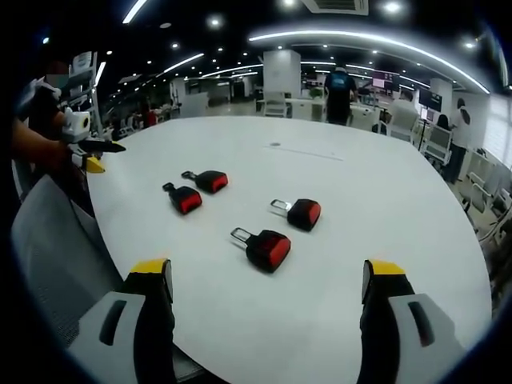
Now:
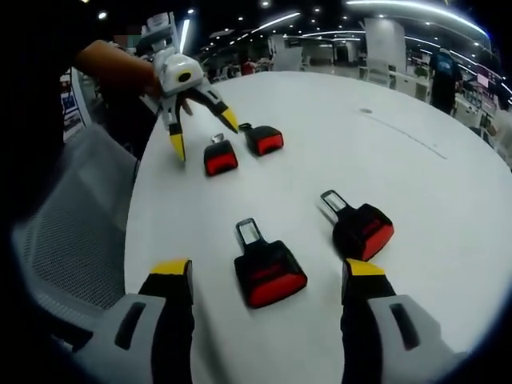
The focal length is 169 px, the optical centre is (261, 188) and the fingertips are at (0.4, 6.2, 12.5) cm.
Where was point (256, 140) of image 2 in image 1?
[209, 181]
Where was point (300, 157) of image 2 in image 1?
[242, 189]
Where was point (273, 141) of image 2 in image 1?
[221, 180]
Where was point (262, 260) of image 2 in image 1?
[261, 241]
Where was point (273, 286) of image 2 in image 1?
[277, 250]
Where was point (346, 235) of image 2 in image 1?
[296, 215]
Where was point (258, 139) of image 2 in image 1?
[211, 180]
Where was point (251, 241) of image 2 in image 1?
[247, 237]
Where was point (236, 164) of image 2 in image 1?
[201, 201]
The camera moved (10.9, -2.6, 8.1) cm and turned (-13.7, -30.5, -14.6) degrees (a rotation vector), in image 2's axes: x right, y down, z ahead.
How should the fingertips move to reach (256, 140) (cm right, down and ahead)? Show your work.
Same point in image 1: (209, 181)
Lens distortion: small
Without the rotation = (209, 181) rotated by (13.7, 30.5, 14.6) degrees = (310, 138)
Disparity in x = 310 - 256 = 54 px
Pixels from centre = 310 - 261 = 49 px
Depth = (focal length · move right - pixels from centre · move ahead) / disparity = (169 · 10.9 - 49 · 8.1) / 54 = (1842.1 - 396.9) / 54 = 1445.2 / 54 = 26.8 cm
Right of the camera ≈ -0.8 cm
Down from the camera ≈ -7.8 cm
From the fingertips = (right, down, depth) - fingertips = (-0.8, -7.8, 26.8) - (0.4, 6.2, 12.5) = (-1.2, -14.0, 14.3) cm
Between the fingers? no
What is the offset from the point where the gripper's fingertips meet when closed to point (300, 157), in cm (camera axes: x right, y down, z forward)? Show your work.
Same point in image 1: (242, 189)
Lens distortion: small
Without the rotation = (242, 189) rotated by (13.7, 30.5, 14.6) degrees = (343, 153)
Disparity in x = 343 - 300 = 43 px
Pixels from centre = 343 - 261 = 82 px
Depth = (focal length · move right - pixels from centre · move ahead) / disparity = (169 · 10.9 - 82 · 8.1) / 43 = (1842.1 - 664.2) / 43 = 1177.9 / 43 = 27.4 cm
Right of the camera ≈ 6.5 cm
Down from the camera ≈ -5.2 cm
From the fingertips = (right, down, depth) - fingertips = (6.5, -5.2, 27.4) - (0.4, 6.2, 12.5) = (6.1, -11.4, 14.9) cm
Between the fingers? no
